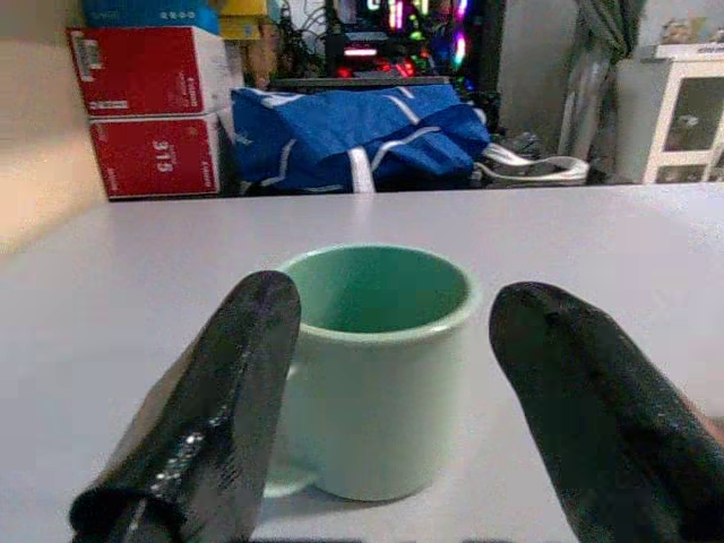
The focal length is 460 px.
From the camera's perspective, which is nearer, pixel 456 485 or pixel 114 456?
pixel 114 456

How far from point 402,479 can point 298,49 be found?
1164 mm

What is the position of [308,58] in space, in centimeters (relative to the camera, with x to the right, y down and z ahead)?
(-13.3, -51.8, 114.9)

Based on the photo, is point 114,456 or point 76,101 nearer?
point 114,456

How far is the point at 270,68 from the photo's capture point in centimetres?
100.8

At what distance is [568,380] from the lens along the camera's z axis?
0.072 m

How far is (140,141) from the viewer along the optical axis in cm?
60.4

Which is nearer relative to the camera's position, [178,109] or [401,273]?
[401,273]

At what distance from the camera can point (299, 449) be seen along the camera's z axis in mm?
185

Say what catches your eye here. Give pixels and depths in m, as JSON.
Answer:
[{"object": "pale green mug", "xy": [376, 367], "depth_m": 0.156}]

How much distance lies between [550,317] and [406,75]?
1160 millimetres

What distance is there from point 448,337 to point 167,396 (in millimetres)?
111

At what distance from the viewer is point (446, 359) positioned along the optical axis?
0.525 ft

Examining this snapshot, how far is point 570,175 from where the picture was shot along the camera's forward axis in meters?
0.696

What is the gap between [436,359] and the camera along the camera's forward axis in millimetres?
156

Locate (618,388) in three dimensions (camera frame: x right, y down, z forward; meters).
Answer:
(0.036, 0.017, 0.063)

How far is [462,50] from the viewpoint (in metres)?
1.095

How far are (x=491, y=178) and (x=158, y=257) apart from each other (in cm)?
49.0
